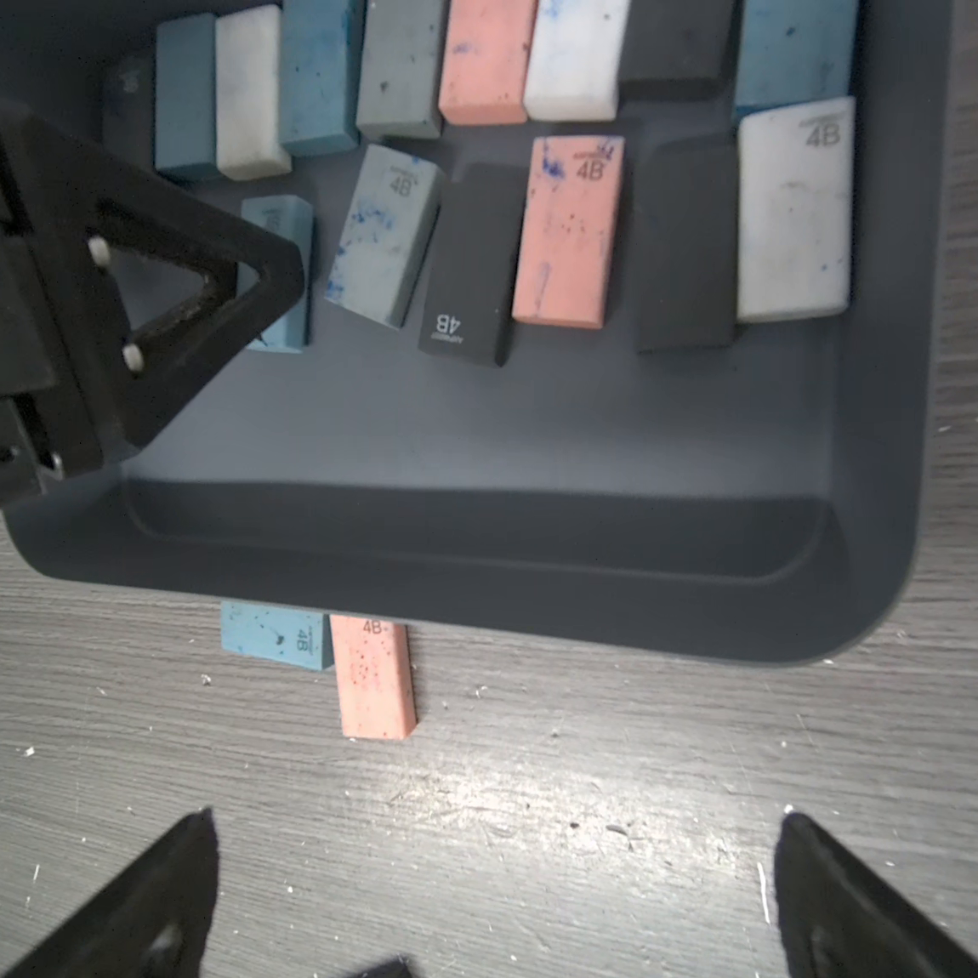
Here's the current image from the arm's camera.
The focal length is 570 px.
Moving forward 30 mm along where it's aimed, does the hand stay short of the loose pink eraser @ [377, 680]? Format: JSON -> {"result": true}
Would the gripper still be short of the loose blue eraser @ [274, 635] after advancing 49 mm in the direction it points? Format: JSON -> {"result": true}
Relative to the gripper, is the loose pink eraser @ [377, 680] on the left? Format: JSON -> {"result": true}
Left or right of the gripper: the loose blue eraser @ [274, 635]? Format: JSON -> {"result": "left"}
